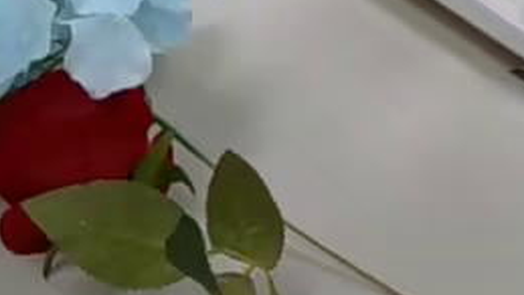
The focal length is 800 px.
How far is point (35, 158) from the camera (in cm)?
31.8
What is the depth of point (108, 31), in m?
0.332
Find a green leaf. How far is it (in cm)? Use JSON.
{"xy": [239, 207], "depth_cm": 34.8}
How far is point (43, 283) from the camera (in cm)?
34.2
